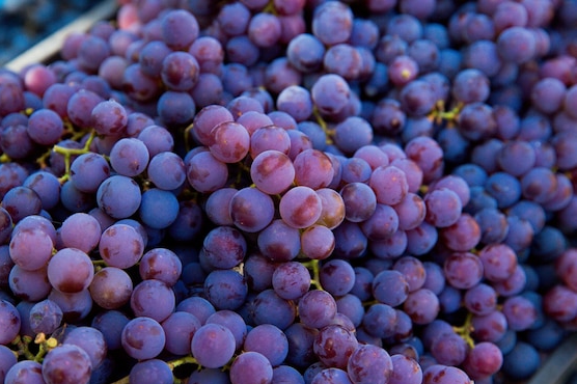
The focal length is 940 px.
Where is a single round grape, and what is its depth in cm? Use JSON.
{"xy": [66, 368], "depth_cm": 35.6}
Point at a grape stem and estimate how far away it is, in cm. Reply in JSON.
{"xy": [73, 153], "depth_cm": 43.5}
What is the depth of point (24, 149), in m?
0.455
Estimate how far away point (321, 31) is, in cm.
49.4
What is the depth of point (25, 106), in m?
0.486
